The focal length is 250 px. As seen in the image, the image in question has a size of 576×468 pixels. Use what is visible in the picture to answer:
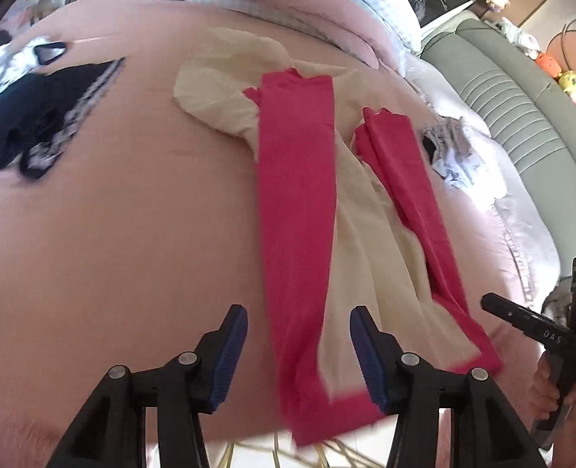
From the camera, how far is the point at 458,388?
0.189 ft

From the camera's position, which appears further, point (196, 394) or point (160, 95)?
point (160, 95)

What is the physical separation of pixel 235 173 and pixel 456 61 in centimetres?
152.0

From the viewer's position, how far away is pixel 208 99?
0.308m

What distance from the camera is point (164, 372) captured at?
0.065 m

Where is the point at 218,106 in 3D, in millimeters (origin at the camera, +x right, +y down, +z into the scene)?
(-96, -175, 305)

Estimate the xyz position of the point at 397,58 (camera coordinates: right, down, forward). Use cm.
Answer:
(36.2, -60.4, 64.5)

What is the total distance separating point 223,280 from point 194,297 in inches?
1.26

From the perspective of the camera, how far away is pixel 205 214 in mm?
248

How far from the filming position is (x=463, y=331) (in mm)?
214

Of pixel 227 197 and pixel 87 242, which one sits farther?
pixel 227 197

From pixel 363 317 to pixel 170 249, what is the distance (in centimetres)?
18.7

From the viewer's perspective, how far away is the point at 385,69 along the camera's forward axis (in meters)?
0.694

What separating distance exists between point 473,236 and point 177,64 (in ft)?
2.215

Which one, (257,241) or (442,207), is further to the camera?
(442,207)

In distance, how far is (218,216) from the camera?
0.827 ft

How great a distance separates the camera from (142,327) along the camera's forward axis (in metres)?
0.180

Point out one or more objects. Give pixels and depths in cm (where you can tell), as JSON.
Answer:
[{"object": "grey padded headboard", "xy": [544, 131]}, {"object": "pink bed", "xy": [119, 232], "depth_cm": 20.6}]
